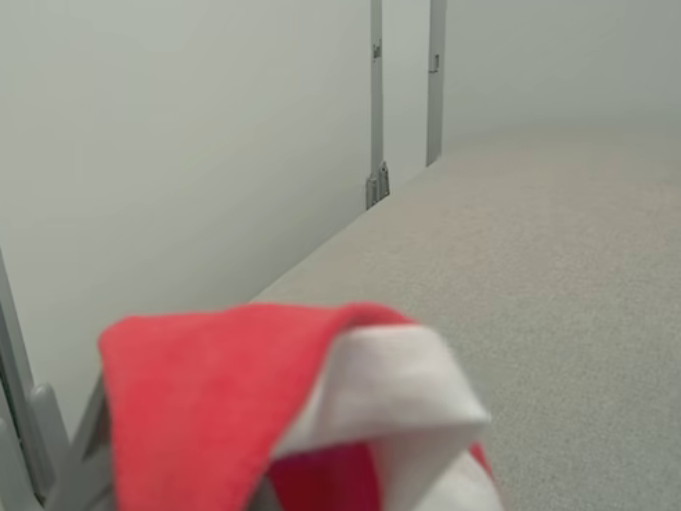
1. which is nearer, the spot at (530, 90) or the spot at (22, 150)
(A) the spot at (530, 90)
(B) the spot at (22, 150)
B
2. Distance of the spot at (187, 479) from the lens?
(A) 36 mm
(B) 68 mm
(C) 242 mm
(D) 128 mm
B
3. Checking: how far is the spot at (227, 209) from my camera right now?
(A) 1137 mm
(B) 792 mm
A
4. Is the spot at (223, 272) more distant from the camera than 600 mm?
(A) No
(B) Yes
B
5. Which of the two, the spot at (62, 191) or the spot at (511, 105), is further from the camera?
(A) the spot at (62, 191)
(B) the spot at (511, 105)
B
